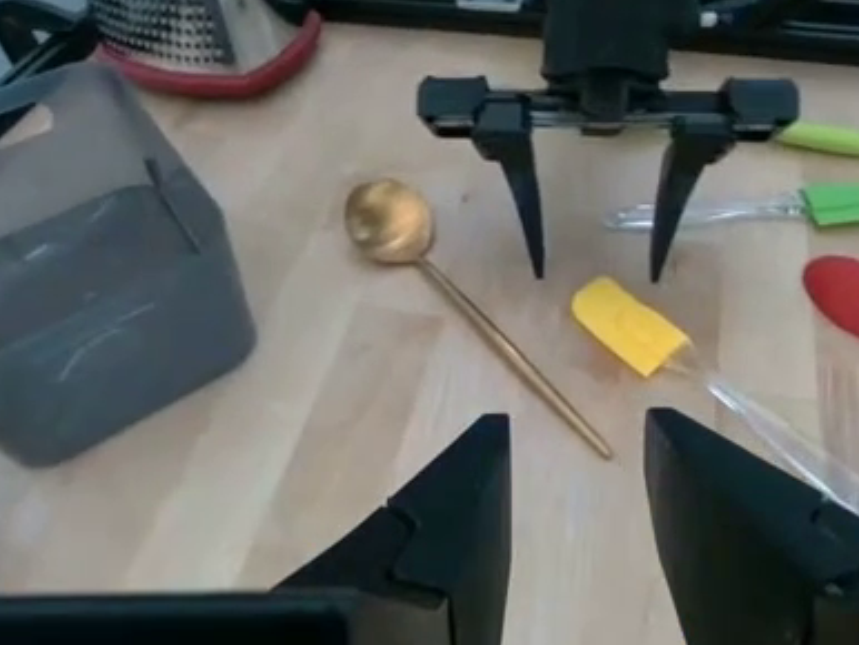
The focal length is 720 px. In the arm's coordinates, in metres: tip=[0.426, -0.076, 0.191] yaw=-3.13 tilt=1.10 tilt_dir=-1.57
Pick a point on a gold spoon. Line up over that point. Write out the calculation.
Gold spoon: at (388, 223)
Where the gripper would land: below the image
Offset right in the image: about -0.072 m
Offset up in the image: about 0.241 m
Image right, in the arm's axes = (cos(yaw), sin(yaw)) = (cos(-3.13), sin(-3.13)) = (-1.000, -0.012)
Image up, in the arm's axes = (-sin(yaw), cos(yaw)) = (0.012, -1.000)
Move = offset right * image right + offset up * image up = -0.072 * (-1.000, -0.012) + 0.241 * (0.012, -1.000) = (0.075, -0.240) m
Target = tip + move = (0.426, -0.076) + (0.075, -0.240) = (0.501, -0.316) m
Length of the move = sqrt(0.075^2 + (-0.240)^2) = 0.251 m
Lined up before the move (within 0.02 m)? 0.251 >= 0.02, so no
